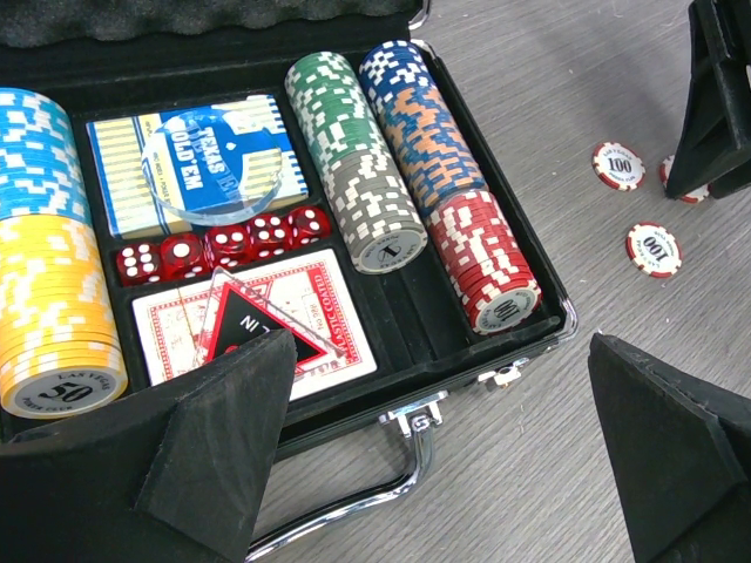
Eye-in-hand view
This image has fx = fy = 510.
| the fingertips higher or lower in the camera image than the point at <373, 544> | higher |
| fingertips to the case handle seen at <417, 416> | 85 millimetres |
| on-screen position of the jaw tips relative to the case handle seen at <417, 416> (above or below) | above |
